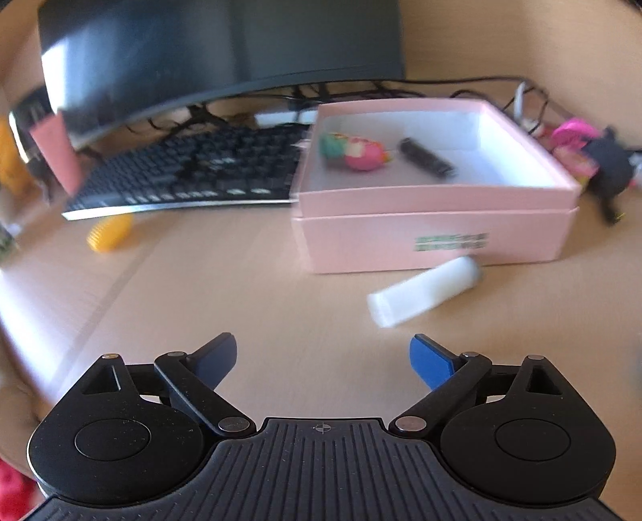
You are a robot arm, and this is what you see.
Prompt: depth of the surface at [325, 98]
Give it in cm.
Response: around 40.9 cm

Prompt: Does the surface at [277, 285] lie beyond 13 cm of the camera?
Response: yes

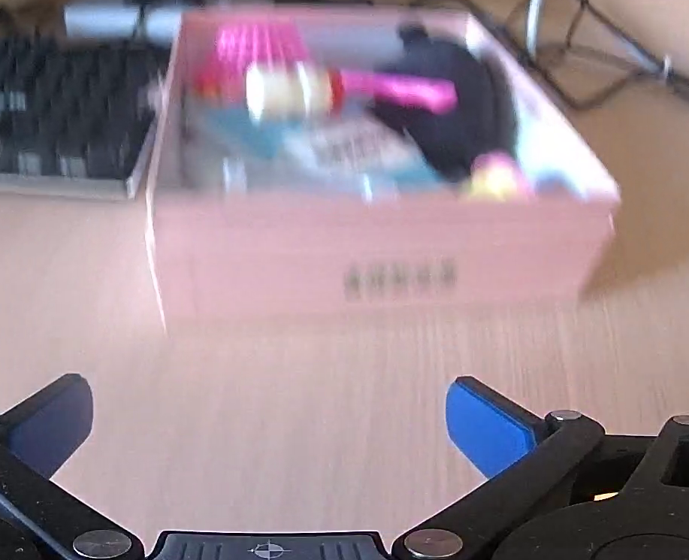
Prompt: depth of the surface at [507, 292]
Give it in cm.
Response: around 24.8 cm

Prompt: Does the surface at [225, 442] lie beyond 13 cm of the camera?
Response: yes

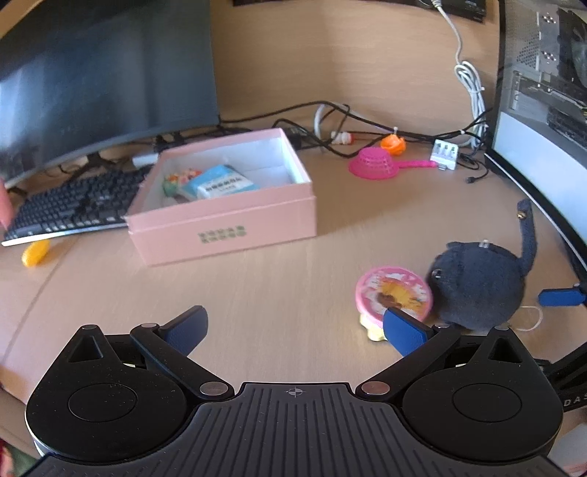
Prompt: depth of the surface at [316, 350]
Give it in cm.
Response: around 20.4 cm

Prompt: Does the surface at [81, 277] lie beyond 20 cm of the camera?
Response: yes

